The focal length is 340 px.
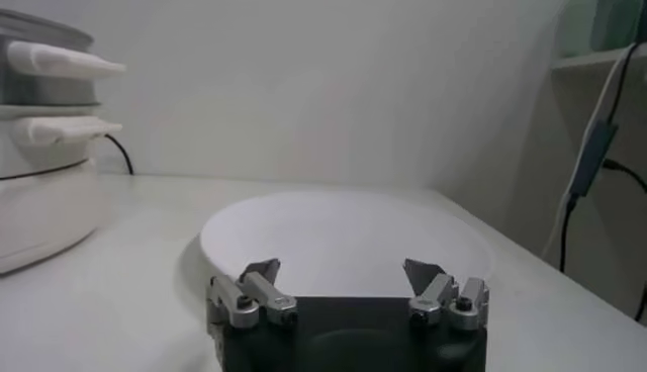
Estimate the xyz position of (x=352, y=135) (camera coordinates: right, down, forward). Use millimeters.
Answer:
(53, -114, 713)

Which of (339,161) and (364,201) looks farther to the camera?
(339,161)

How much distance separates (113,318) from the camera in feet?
0.833

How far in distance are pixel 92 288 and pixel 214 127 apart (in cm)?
44.4

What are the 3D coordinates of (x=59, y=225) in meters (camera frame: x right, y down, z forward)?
(-0.260, 0.035, 0.322)

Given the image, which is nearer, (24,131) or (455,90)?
(24,131)

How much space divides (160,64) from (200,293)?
52.3 centimetres

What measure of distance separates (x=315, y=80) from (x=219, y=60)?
190 mm

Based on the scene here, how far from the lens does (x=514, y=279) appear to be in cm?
35.6

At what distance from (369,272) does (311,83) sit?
0.458m

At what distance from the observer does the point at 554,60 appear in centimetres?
71.9

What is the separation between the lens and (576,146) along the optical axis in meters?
0.775

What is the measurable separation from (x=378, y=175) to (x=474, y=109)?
252 millimetres

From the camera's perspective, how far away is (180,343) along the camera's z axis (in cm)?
23.3

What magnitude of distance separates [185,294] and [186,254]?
8.1 cm

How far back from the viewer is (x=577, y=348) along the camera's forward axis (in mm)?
255

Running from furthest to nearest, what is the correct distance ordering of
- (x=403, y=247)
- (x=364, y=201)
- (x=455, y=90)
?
(x=455, y=90) > (x=364, y=201) > (x=403, y=247)

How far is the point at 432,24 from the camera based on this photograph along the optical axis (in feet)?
2.203

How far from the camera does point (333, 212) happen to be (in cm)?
48.8

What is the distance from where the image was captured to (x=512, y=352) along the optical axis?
24.5 cm

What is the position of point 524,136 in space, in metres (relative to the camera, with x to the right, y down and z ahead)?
(0.446, -0.120, 0.755)

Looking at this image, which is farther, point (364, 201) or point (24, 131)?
point (364, 201)

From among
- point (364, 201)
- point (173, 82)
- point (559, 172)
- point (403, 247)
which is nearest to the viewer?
point (403, 247)
